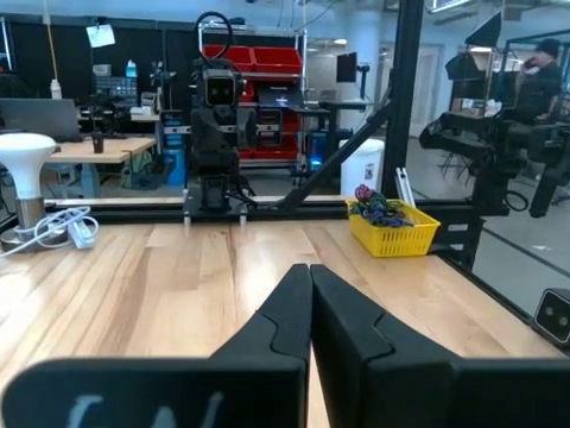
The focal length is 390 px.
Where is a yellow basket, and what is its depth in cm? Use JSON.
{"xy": [387, 241], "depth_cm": 59.9}
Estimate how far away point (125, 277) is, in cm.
53.1
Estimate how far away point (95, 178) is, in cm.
207.6
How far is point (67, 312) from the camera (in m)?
0.447
